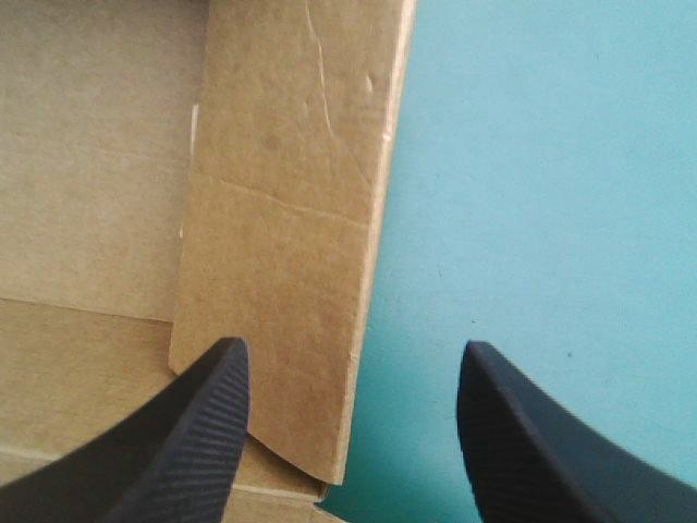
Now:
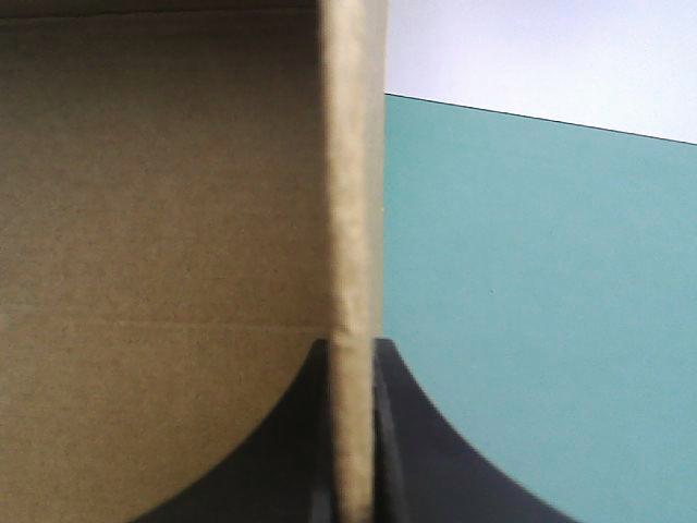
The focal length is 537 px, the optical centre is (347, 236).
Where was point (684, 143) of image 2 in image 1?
out of view
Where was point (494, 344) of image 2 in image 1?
[588, 140]
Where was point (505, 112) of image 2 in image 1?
out of view
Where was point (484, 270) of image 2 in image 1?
[578, 22]
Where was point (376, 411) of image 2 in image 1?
on the gripper
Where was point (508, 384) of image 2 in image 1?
[604, 200]
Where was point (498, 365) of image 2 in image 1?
[591, 172]
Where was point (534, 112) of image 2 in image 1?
out of view
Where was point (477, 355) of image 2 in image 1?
[559, 156]
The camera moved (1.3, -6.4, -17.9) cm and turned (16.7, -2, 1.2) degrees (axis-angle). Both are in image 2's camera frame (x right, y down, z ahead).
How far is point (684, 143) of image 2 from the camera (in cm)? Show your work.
In image 1: out of view, so can't triangulate
Depth by eye ~ 54.7 cm
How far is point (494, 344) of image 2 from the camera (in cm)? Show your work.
In image 1: (588, 140)
Lens distortion: small
With the camera's turn undone = (588, 140) rotated by (-16.7, 2, -1.2) degrees = (608, 292)
Disparity in x = 608 - 494 = 114 px
Pixels from centre = 608 - 347 = 261 px
Depth = (focal length * move right - pixels from centre * move ahead) / disparity = (537 * 1.3 - 261 * (-17.9)) / 114 = (698.1 - (-4671.9)) / 114 = 5370 / 114 = 47.1 cm
